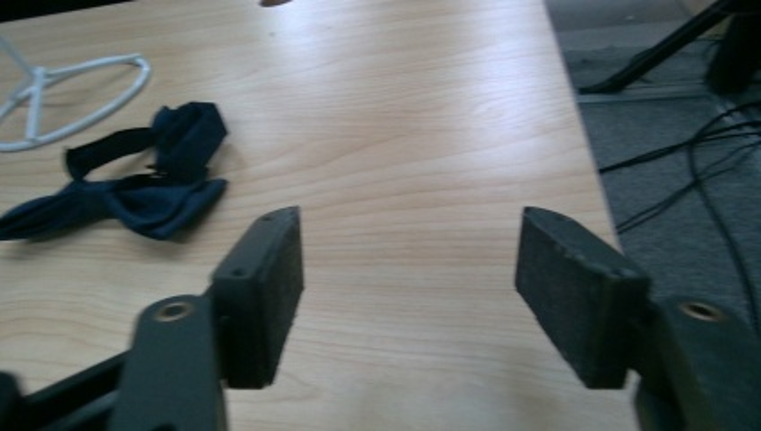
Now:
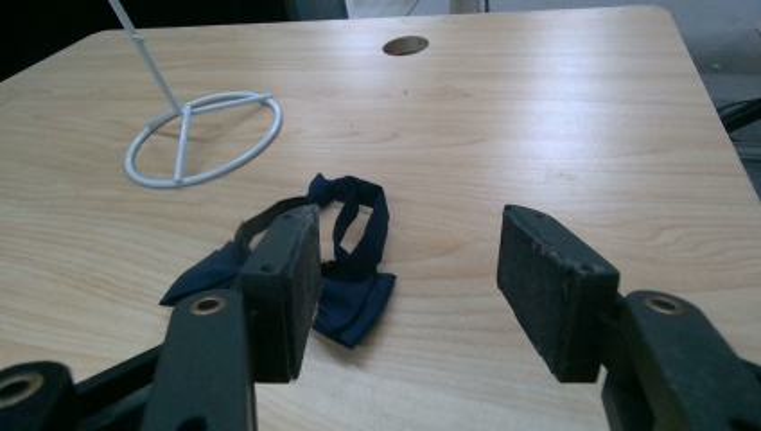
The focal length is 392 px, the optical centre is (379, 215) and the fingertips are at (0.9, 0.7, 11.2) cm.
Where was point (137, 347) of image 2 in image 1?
out of view
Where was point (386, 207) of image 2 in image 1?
[222, 121]
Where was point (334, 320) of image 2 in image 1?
[149, 218]
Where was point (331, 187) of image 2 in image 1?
[174, 115]
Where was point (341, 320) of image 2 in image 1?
[157, 217]
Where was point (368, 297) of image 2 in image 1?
[190, 196]
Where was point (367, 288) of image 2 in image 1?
[190, 190]
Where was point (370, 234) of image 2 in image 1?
[193, 141]
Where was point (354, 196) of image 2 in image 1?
[191, 116]
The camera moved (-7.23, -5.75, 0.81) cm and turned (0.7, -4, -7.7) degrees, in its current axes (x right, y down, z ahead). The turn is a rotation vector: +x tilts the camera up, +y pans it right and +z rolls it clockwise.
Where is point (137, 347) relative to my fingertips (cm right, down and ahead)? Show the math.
Match in image 1: out of view, so can't triangulate
Depth by eye ≈ 20.3 cm
Right of the camera ≈ -12.7 cm
Down from the camera ≈ 6.9 cm
From the fingertips = (right, down, depth) - fingertips = (-12.7, 6.9, 20.3) - (0.9, 0.7, 11.2) = (-13.6, 6.2, 9.1) cm
Would closing now pinch that exact spot? no
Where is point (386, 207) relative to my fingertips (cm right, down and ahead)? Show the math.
Match in image 1: (222, 121)
Lens distortion: small
With the camera's turn undone = (222, 121) rotated by (-0.7, 4, 7.7) degrees = (266, 110)
Parallax in x = 266 - 386 = -120 px
Pixels from centre = 266 - 379 = -113 px
Depth = (focal length * move right - pixels from centre * move ahead) / parallax = (392 * (-7.23) - (-113) * 0.81) / (-120) = (-2834.16 - (-91.53)) / (-120) = -2742.63 / (-120) = 22.9 cm
Right of the camera = (x - centre x) * depth / focal length = (386 - 379) * 22.9 / 392 = 0.4 cm
Down from the camera = (y - centre y) * depth / focal length = (207 - 215) * 22.9 / 392 = -0.5 cm
From the fingertips = (right, down, depth) - fingertips = (0.4, -0.5, 22.9) - (0.9, 0.7, 11.2) = (-0.5, -1.2, 11.7) cm
Would closing now pinch that exact spot? no
